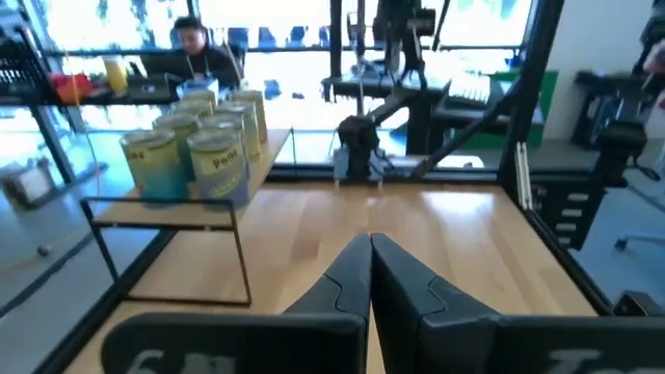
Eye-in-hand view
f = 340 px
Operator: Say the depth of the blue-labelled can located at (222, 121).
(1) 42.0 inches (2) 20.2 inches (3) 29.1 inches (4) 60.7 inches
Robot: 2
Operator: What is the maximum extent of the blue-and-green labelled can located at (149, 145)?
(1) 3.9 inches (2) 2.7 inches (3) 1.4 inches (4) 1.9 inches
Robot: 1
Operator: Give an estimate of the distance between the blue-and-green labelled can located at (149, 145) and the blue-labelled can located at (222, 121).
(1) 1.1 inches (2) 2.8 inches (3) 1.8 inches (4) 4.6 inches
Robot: 4
